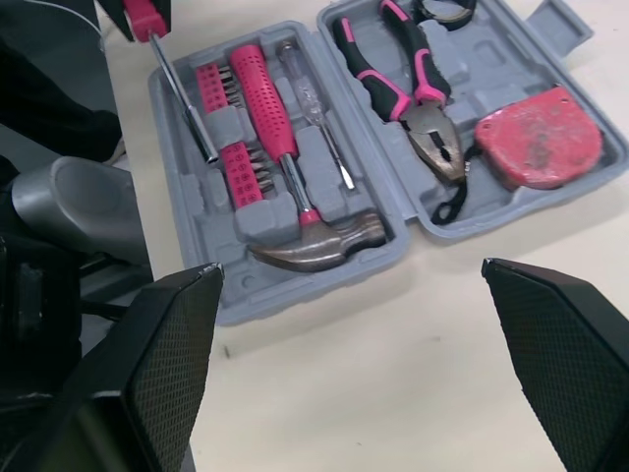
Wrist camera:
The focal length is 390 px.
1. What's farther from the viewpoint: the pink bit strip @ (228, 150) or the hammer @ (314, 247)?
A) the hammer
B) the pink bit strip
B
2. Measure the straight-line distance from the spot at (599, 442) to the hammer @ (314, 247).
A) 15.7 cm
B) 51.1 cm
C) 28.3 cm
A
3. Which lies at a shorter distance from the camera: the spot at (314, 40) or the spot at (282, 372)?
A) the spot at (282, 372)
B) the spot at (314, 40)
A
